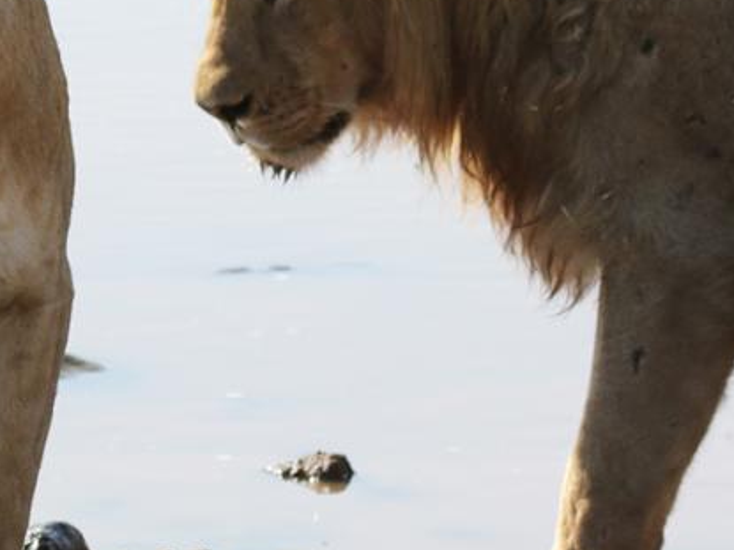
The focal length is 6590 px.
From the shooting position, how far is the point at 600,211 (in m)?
11.1

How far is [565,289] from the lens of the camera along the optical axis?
490 inches

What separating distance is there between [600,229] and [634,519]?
0.49m

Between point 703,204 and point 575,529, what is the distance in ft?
2.00

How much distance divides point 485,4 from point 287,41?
35 cm

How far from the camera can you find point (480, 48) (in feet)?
37.7

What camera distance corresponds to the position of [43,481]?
50.1ft

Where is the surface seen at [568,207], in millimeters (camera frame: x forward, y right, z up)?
(11188, 342, 114)

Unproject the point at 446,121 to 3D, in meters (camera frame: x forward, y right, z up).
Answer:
(11.73, 0.14, 0.27)

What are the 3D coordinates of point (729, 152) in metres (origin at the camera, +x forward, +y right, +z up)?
(11.05, 0.61, 0.20)

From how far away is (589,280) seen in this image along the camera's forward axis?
1150 cm

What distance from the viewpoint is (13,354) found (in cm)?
1060

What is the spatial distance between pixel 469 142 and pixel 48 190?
1298 mm

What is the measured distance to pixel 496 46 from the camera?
11.4m

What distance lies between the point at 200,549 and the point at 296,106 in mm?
3003

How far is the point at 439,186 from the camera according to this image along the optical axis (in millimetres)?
12260

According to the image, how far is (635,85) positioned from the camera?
11048 mm

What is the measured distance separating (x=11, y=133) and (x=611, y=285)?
1.17 m
